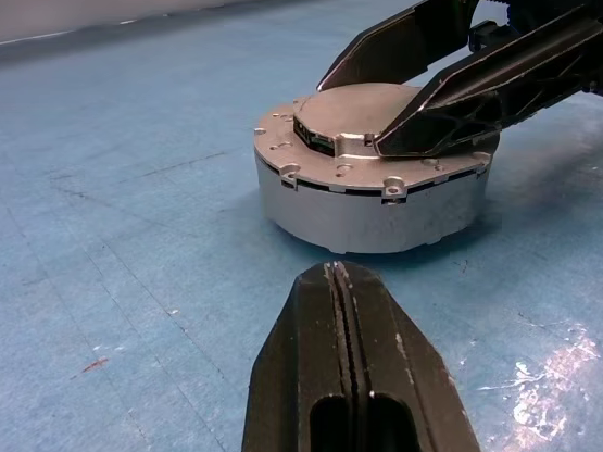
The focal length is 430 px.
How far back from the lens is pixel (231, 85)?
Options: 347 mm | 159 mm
347 mm
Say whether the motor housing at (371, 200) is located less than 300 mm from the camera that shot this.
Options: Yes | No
Yes
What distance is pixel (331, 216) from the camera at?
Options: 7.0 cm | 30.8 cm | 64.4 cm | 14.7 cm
14.7 cm
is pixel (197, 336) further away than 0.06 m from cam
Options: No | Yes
Yes
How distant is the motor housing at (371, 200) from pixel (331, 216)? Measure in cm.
1.5 cm
